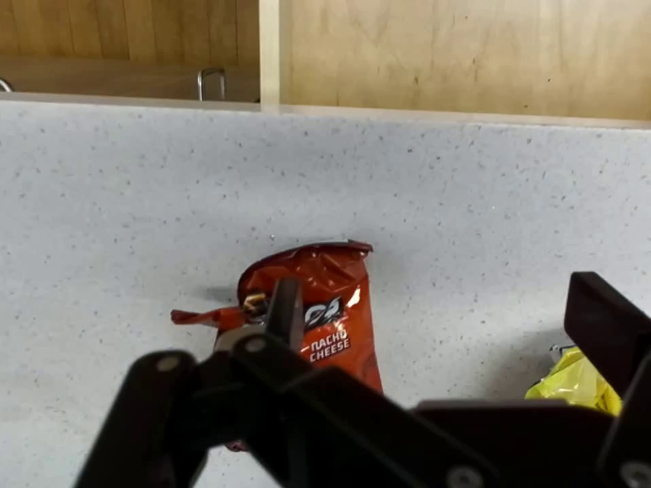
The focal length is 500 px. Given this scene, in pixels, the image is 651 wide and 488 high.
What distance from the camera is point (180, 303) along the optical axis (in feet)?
1.017

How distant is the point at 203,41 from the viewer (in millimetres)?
1023

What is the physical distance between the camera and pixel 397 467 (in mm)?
72

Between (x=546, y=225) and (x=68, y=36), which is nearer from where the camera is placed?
(x=546, y=225)

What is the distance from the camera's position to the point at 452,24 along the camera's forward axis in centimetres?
39.1

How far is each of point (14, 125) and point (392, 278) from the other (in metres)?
0.226

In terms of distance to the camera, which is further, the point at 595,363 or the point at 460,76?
the point at 460,76

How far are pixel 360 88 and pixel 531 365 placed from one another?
0.249 meters

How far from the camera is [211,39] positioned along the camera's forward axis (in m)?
1.021

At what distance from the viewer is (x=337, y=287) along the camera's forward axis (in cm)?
26.5

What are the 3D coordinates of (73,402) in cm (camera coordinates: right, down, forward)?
(-16.9, 10.7, 34.1)

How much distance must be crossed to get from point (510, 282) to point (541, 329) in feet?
0.133

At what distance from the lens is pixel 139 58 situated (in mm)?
1040

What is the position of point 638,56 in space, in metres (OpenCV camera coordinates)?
(0.252, -0.151, 0.394)

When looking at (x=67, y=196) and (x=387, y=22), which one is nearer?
(x=67, y=196)

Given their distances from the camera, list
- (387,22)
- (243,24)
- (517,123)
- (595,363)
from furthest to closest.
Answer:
1. (243,24)
2. (387,22)
3. (517,123)
4. (595,363)

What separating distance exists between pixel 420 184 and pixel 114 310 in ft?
0.662

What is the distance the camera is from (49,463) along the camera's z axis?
1.186 feet

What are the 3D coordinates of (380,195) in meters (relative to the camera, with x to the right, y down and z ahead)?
(0.031, -0.028, 0.281)

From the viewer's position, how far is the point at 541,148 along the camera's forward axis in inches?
10.61

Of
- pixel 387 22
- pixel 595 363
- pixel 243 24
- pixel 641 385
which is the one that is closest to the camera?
pixel 641 385

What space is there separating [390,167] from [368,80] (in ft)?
0.529

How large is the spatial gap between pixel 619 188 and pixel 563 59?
17.2 centimetres
